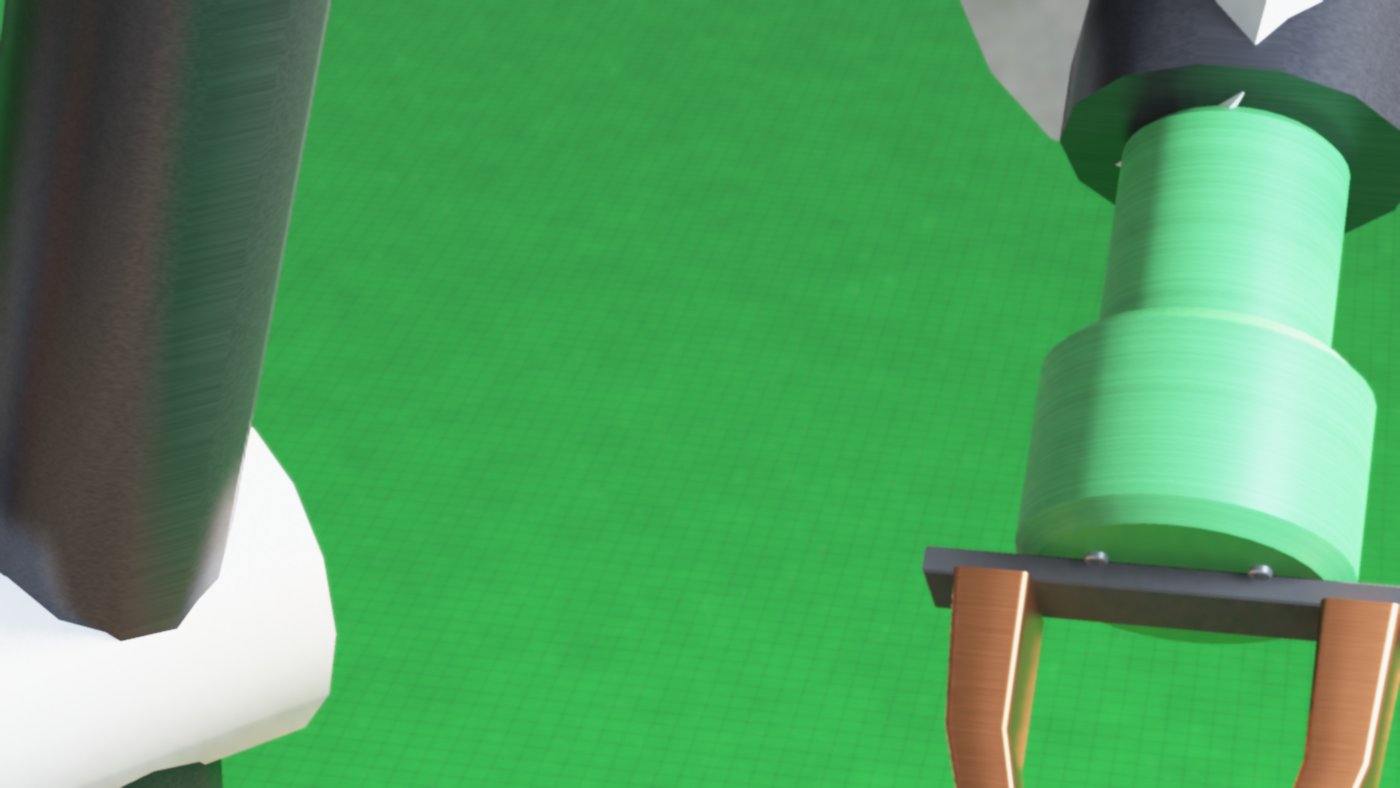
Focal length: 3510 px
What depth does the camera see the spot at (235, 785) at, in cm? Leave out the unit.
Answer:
243.0
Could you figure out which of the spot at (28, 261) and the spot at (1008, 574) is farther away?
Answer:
spot at (28, 261)
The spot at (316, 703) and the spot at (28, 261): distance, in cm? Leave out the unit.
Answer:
19.5
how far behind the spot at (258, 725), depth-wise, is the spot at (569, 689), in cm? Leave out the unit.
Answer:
153.6
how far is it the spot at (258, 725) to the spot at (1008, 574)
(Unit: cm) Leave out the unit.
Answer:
34.7
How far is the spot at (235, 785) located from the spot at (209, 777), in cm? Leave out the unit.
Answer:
142.2
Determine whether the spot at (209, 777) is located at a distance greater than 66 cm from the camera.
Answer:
yes
